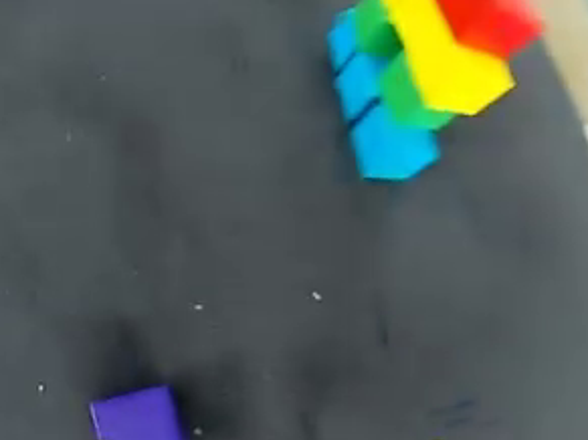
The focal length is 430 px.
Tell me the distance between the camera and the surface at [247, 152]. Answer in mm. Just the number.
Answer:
211
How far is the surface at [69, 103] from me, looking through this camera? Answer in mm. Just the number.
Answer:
190
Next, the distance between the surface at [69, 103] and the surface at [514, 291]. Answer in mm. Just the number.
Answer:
277
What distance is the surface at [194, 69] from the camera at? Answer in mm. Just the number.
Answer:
219
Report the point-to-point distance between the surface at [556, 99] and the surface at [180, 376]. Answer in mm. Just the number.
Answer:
395
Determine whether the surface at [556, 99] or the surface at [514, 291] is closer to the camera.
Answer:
surface at [514, 291]
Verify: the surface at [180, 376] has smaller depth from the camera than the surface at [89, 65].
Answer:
Yep.
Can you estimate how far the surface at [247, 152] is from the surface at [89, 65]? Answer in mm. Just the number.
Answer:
99
